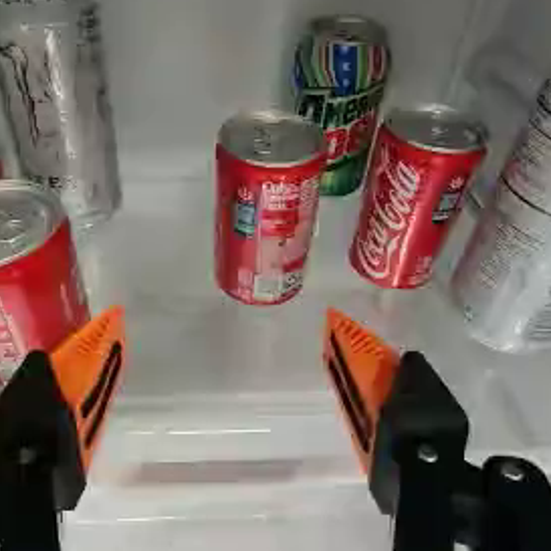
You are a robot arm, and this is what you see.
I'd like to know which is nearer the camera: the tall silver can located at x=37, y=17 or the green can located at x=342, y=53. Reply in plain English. The tall silver can is closest.
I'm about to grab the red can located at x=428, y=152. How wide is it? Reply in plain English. About 2.0 inches.
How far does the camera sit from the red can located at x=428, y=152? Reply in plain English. 9.7 inches.
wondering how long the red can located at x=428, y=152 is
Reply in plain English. Maybe 4.3 inches.
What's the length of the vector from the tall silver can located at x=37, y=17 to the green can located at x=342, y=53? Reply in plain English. Roughly 7.2 inches.
